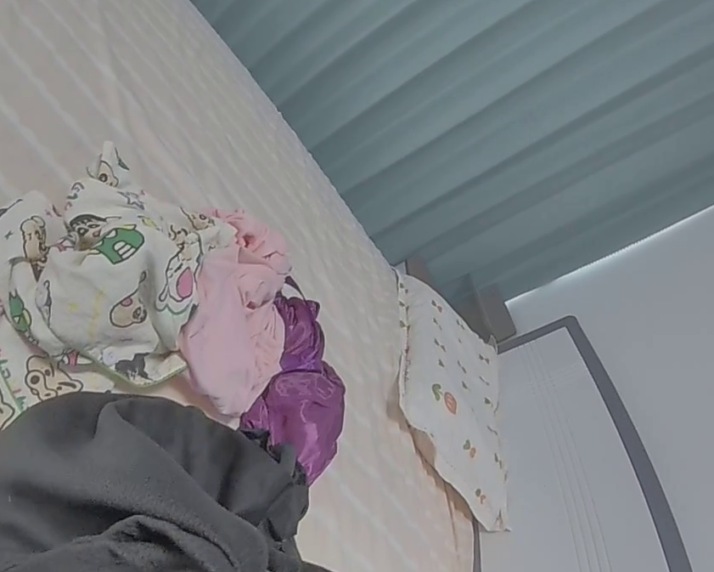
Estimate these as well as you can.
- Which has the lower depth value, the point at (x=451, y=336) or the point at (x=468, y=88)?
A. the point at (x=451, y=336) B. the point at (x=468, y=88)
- A. the point at (x=451, y=336)
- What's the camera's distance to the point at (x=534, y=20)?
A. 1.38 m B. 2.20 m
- A. 1.38 m
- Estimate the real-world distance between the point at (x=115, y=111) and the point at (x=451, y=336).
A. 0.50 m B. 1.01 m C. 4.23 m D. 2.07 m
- B. 1.01 m
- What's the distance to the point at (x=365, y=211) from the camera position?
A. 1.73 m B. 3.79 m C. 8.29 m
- A. 1.73 m
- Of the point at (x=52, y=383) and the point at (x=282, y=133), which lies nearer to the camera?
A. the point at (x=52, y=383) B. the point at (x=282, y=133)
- A. the point at (x=52, y=383)
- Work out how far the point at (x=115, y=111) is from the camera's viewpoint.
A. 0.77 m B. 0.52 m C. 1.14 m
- B. 0.52 m
